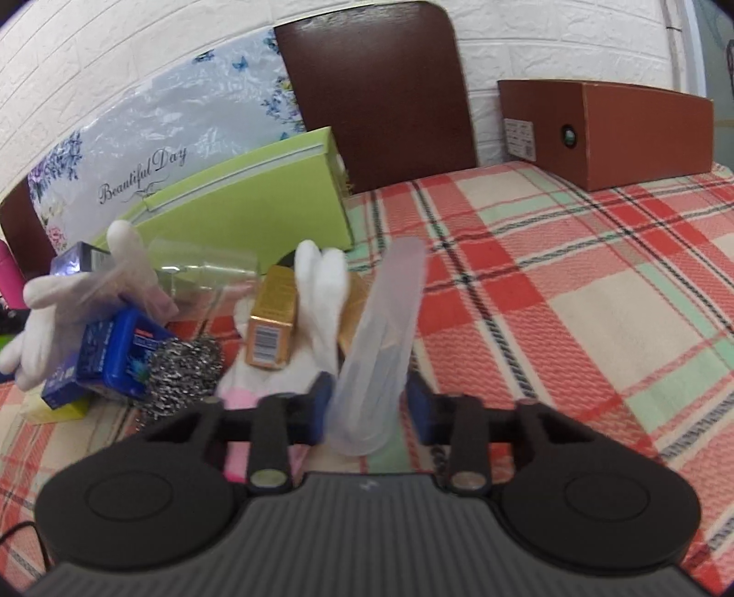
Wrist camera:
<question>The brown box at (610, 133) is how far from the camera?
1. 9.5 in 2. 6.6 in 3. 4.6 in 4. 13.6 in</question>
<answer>1</answer>
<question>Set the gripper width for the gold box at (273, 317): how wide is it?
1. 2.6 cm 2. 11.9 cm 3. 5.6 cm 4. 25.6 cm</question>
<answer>1</answer>
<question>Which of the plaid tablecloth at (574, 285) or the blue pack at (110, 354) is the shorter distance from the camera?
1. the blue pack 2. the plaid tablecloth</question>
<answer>1</answer>
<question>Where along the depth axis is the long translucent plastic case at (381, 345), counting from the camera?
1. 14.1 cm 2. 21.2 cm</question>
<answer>1</answer>
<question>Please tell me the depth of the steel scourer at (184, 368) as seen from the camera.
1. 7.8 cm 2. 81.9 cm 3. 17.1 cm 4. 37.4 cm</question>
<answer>3</answer>
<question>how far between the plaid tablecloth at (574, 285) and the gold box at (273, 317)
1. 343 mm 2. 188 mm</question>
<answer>2</answer>
